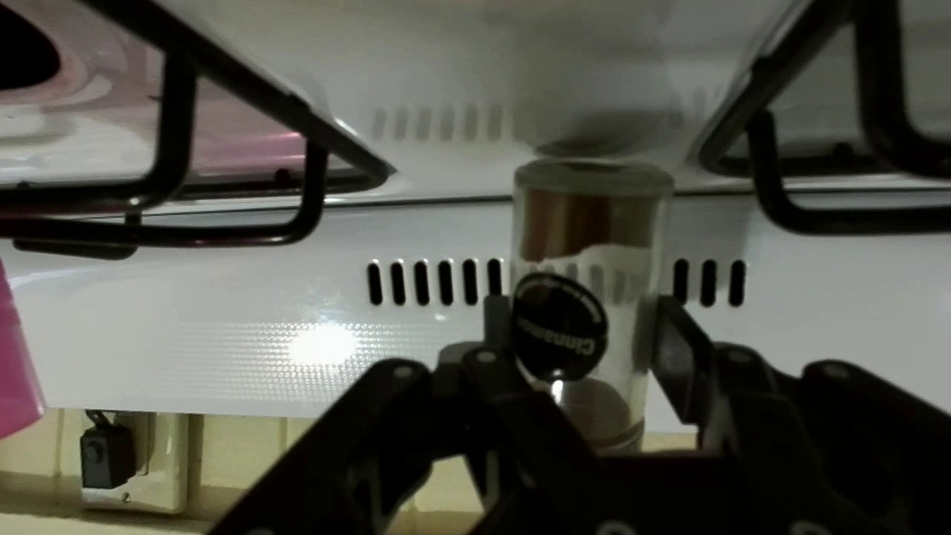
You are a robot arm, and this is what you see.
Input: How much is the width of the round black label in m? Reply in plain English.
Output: roughly 0.026m
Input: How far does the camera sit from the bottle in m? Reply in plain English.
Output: The camera is 0.138m from the bottle.
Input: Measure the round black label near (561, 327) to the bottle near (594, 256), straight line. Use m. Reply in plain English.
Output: I'd say 0.020m.
